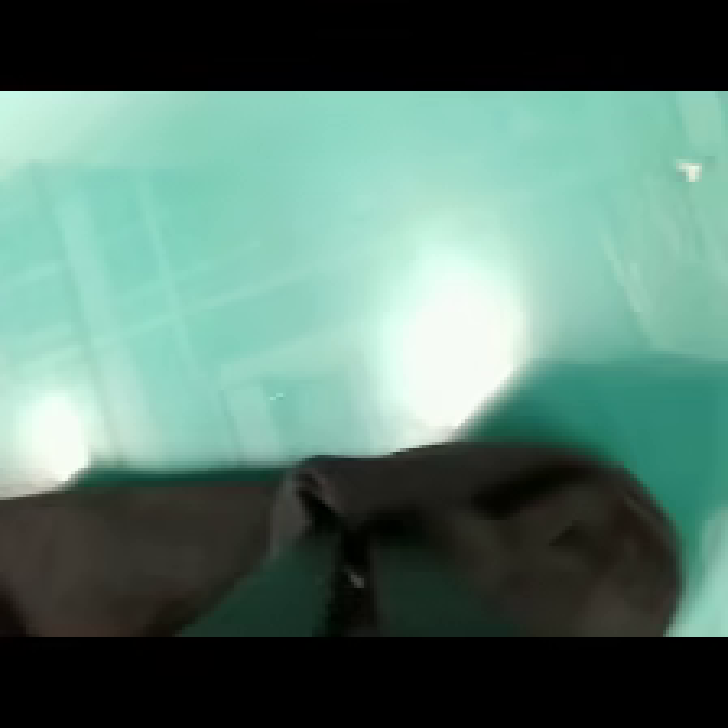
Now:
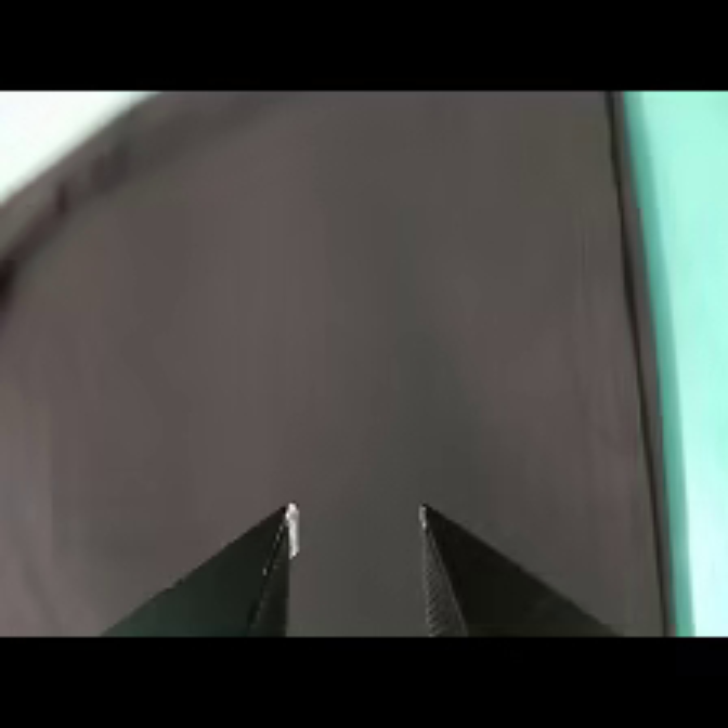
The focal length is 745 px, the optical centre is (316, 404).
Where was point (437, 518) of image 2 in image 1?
on the gripper
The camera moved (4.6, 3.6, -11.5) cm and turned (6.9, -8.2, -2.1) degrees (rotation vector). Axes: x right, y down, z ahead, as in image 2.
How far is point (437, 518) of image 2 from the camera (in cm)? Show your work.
Same point in image 1: it moves with the camera, so can't triangulate
Depth: about 15.8 cm
